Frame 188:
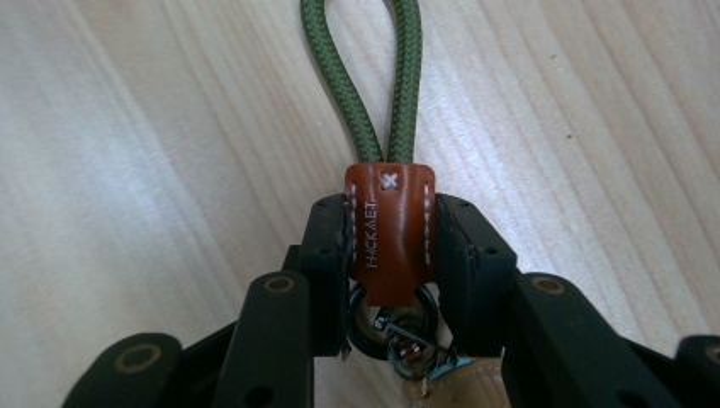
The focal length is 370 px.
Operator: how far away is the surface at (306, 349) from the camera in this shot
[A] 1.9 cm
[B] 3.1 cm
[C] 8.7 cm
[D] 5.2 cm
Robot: D
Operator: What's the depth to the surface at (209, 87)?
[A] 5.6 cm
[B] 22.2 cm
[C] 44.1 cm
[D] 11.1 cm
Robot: D
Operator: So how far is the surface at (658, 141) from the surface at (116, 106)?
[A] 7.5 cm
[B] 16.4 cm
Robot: B
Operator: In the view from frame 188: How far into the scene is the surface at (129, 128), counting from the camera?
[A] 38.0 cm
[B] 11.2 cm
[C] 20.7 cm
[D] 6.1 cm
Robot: B
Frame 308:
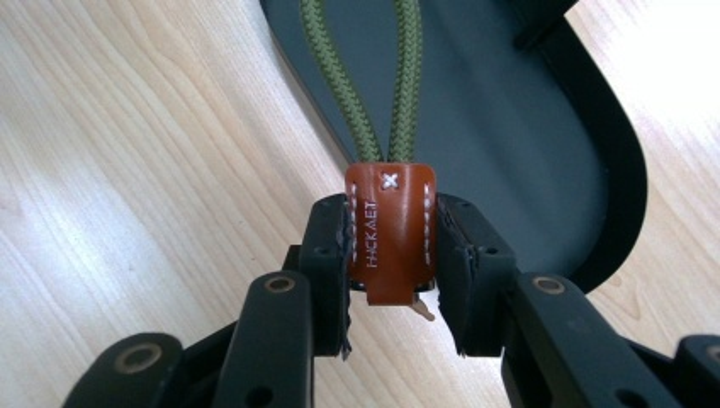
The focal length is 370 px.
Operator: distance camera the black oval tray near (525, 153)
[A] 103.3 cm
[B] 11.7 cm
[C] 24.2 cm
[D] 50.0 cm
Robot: C
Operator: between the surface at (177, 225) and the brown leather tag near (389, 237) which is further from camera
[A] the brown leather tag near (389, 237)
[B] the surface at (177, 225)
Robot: B
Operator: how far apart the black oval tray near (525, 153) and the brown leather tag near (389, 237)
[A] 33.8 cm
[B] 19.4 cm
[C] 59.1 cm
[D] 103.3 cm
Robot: B
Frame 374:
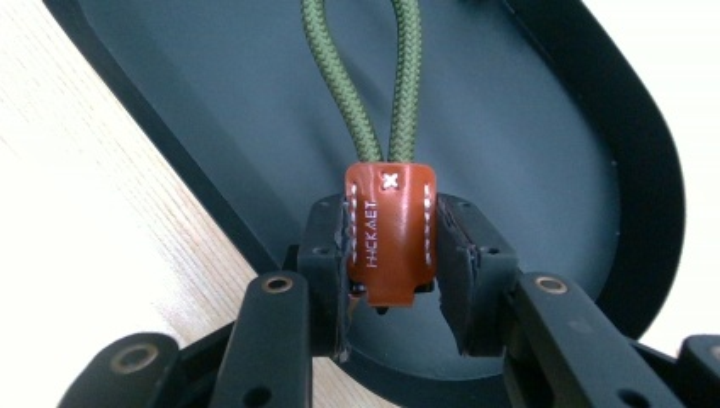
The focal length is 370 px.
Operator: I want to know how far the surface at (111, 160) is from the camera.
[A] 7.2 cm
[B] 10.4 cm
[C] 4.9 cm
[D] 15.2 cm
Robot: D
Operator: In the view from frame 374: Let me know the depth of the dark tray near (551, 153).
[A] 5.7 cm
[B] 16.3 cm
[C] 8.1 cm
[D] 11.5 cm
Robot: B
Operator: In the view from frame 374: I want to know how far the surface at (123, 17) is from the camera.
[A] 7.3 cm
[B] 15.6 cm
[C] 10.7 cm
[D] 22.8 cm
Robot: B
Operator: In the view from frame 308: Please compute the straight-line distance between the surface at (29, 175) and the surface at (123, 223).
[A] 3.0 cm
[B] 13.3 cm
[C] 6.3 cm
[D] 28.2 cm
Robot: C
